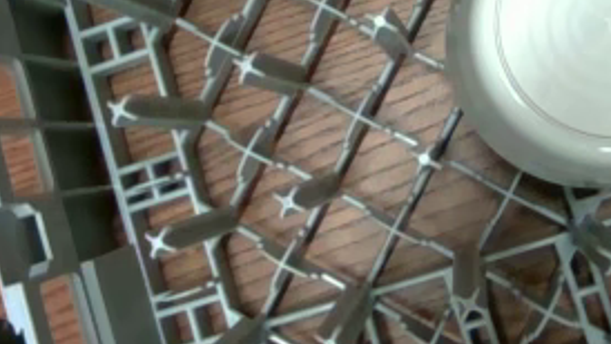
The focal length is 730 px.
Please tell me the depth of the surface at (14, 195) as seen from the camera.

It's about 293 millimeters away.

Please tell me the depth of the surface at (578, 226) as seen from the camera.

It's about 317 millimeters away.

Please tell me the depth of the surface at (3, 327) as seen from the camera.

It's about 98 millimeters away.

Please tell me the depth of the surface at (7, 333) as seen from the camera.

It's about 98 millimeters away.

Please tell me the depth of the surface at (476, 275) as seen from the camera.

It's about 326 millimeters away.

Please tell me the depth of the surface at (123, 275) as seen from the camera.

It's about 348 millimeters away.

